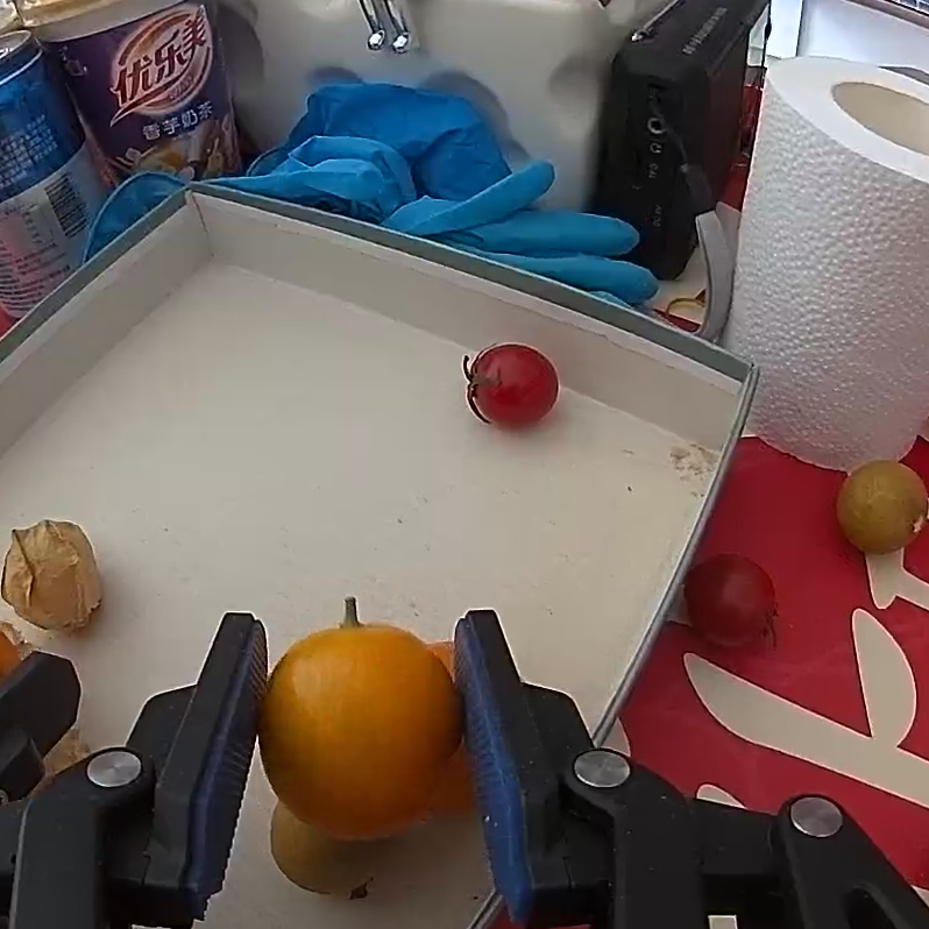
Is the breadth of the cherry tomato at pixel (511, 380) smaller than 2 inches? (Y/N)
Y
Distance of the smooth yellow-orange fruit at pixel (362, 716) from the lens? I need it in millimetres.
93 millimetres
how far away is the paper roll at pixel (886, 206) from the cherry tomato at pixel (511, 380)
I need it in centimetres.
10.9 centimetres
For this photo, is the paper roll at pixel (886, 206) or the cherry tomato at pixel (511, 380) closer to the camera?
the paper roll
